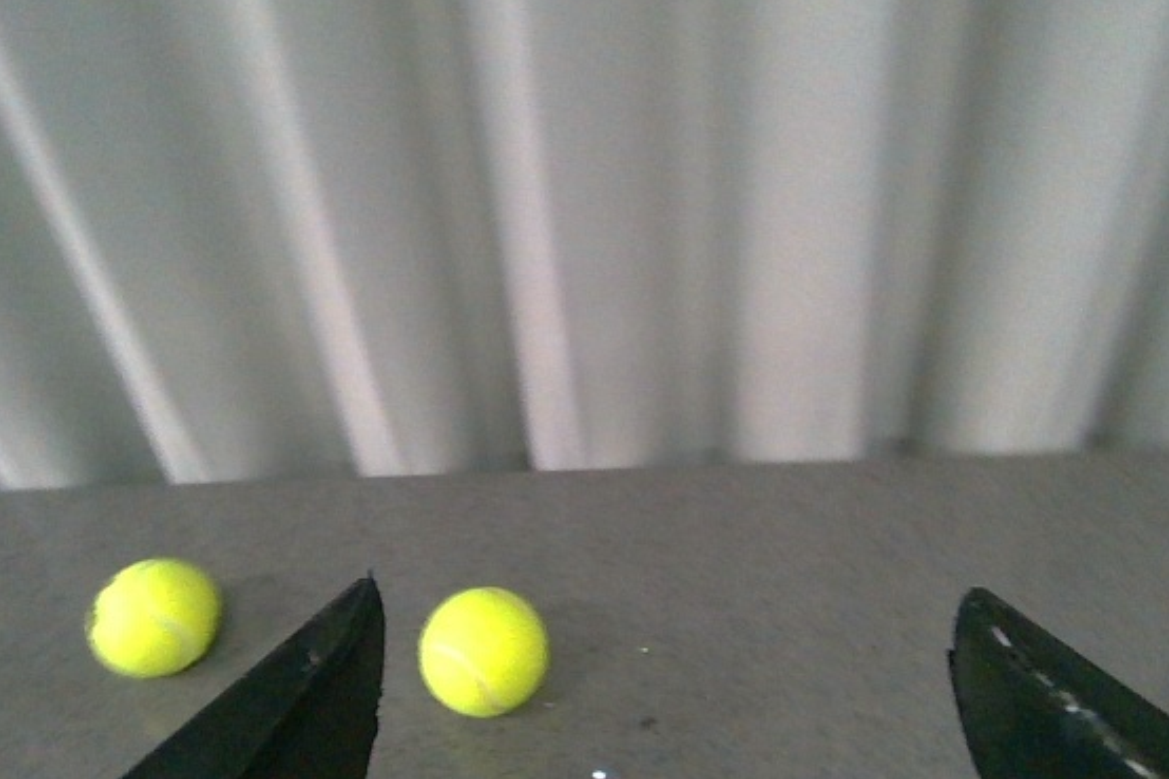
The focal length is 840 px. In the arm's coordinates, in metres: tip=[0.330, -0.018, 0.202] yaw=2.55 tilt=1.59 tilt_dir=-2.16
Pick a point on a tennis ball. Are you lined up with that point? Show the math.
Tennis ball: at (486, 642)
Going straight down, the gripper lands: below the picture
Gap right in the picture ≈ -0.087 m
Gap up in the picture ≈ 0.256 m
Picture right, in the arm's axes = (cos(yaw), sin(yaw)) = (cos(2.55), sin(2.55)) = (-0.830, 0.558)
Picture up, in the arm's axes = (-sin(yaw), cos(yaw)) = (-0.558, -0.830)
Move = gap right × picture right + gap up × picture up = -0.087 × (-0.830, 0.558) + 0.256 × (-0.558, -0.830) = (-0.071, -0.261) m
Goal = tip + move = (0.330, -0.018) + (-0.071, -0.261) = (0.259, -0.279) m
Distance to move = √((-0.071)² + (-0.261)²) = 0.270 m
Lined up (within 0.02 m)? 0.270 ≥ 0.02, so no
